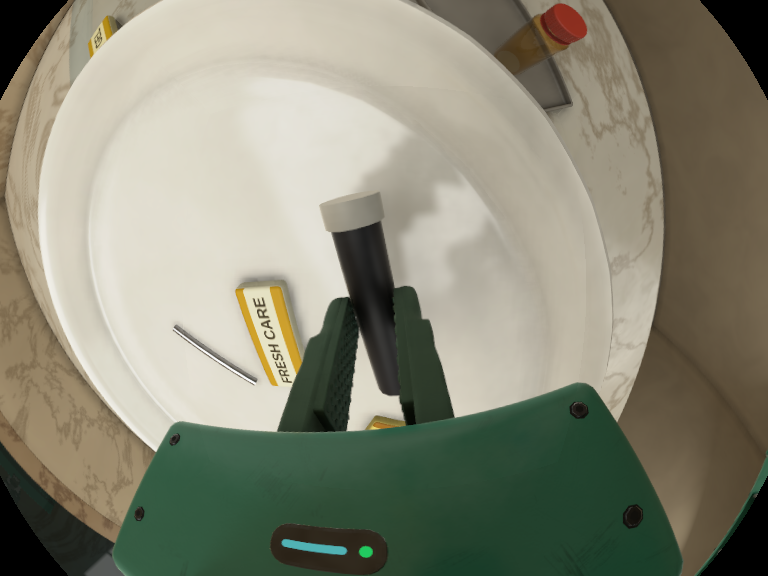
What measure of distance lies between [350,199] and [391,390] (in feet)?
0.375

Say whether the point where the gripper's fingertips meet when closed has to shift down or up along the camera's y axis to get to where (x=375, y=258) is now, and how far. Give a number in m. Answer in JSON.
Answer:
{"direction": "up", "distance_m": 0.018}

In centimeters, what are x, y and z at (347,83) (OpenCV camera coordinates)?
(-2.5, -13.8, 13.4)

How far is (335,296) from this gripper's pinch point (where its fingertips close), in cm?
7.8

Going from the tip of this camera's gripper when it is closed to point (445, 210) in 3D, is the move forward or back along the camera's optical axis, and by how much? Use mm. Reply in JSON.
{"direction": "forward", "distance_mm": 37}

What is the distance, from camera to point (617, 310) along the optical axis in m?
0.240

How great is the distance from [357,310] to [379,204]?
0.053m

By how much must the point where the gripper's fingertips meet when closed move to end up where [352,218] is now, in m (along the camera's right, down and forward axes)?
(-0.008, -0.033, -0.045)

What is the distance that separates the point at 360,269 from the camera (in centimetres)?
11.5

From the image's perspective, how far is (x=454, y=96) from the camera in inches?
4.19

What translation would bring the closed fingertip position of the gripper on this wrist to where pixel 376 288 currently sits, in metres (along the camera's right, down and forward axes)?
(0.001, -0.005, -0.026)

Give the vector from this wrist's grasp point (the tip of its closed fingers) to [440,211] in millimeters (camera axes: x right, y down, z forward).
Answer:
(47, -62, 38)

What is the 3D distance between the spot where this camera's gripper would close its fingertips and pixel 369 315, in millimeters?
22

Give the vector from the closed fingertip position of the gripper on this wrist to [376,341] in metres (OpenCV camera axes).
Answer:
(0.000, 0.023, -0.012)

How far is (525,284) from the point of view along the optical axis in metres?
0.207

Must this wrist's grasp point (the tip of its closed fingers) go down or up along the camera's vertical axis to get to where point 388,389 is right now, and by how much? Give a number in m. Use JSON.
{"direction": "down", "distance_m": 0.058}

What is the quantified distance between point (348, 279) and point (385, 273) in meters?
0.018

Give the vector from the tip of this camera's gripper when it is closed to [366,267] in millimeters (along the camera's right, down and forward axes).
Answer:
(-3, -14, -32)

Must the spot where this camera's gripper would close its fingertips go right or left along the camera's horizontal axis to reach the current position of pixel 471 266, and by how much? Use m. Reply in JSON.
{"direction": "right", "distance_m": 0.077}

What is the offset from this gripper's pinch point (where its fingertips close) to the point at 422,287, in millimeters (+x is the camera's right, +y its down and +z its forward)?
(36, -5, 66)
